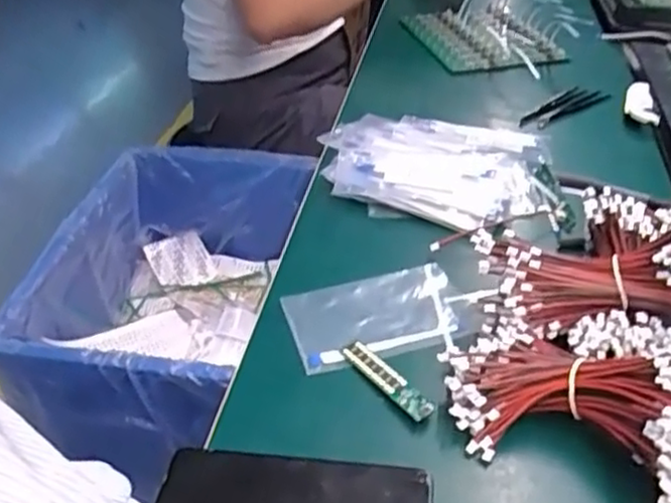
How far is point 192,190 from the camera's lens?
0.996m

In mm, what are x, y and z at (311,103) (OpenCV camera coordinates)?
(-36, -227, 1062)

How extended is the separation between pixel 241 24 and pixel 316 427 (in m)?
0.654

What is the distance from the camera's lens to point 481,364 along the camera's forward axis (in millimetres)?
438

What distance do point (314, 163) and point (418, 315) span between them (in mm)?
452

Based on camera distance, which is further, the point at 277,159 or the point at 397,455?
the point at 277,159

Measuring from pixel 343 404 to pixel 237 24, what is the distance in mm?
646

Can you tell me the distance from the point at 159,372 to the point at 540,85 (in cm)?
52.8

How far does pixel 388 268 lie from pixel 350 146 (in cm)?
15.7

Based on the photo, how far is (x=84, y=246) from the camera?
84.3cm

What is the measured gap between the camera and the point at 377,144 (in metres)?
0.661

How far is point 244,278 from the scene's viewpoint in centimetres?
101.1

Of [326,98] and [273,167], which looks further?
[326,98]

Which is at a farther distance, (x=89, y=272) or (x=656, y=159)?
(x=89, y=272)

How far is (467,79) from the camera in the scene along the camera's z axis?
0.841 metres

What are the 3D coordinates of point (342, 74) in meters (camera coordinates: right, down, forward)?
(0.011, -0.280, 1.096)

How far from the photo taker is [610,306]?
1.490ft

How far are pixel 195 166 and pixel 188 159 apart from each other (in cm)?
1.4

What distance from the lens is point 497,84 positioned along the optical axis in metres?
0.831

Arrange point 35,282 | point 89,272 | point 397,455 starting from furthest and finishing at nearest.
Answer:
point 89,272 → point 35,282 → point 397,455

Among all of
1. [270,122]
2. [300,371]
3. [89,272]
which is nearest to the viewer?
[300,371]

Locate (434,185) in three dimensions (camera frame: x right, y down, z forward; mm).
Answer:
(88, -58, 608)

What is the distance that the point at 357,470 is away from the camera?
405 mm
